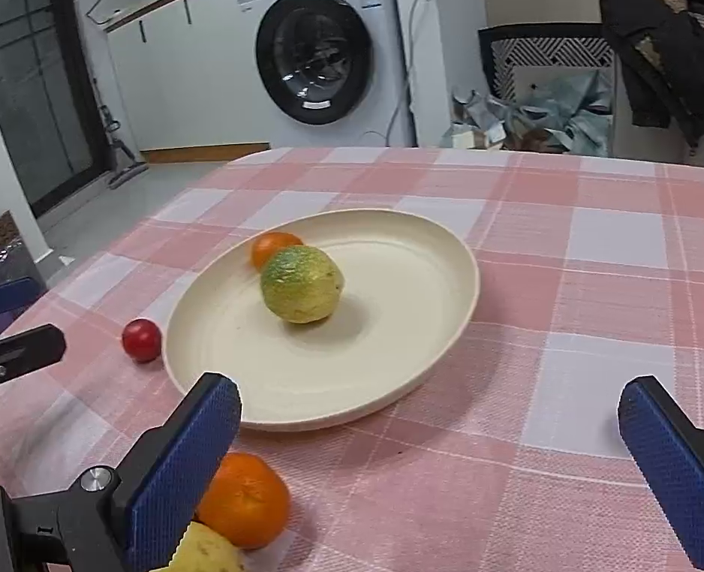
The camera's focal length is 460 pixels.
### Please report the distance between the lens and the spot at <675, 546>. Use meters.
The z-distance from the camera to the spot at <675, 546> is 0.13 meters.

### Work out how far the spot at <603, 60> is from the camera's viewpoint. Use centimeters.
The spot at <603, 60> sits 172 centimeters from the camera.

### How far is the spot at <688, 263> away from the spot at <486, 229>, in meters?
The distance of the spot at <688, 263> from the spot at <486, 229> is about 0.16 meters.

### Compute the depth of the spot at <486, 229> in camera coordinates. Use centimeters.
Relative to the camera, the spot at <486, 229> sits at a depth of 36 centimeters.

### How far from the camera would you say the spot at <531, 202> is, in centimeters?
The range from the camera to the spot at <531, 202> is 38 centimeters.

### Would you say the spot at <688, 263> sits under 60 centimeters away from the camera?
yes

